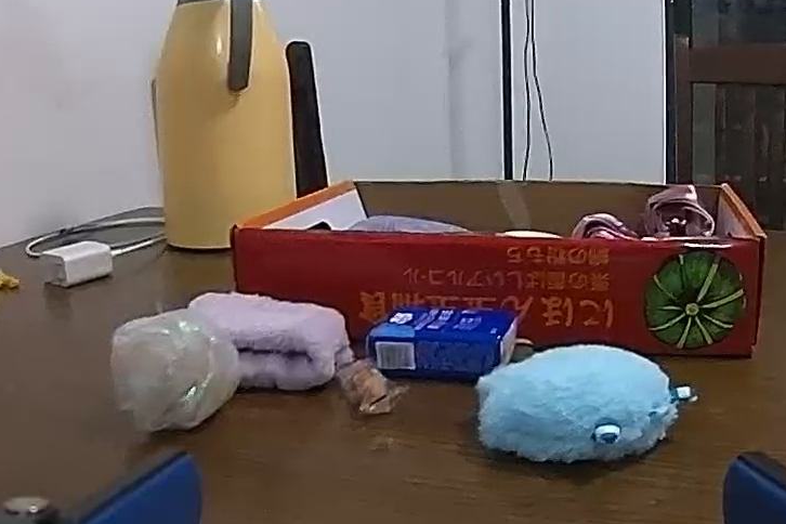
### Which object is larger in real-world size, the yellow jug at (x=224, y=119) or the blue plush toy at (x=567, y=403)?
The yellow jug

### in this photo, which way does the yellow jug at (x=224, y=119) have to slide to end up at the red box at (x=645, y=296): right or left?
Right

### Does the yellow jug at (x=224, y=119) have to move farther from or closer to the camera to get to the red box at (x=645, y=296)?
Closer

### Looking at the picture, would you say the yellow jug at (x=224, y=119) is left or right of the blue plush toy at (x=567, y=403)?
Left

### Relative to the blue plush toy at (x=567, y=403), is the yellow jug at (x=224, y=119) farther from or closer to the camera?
Farther

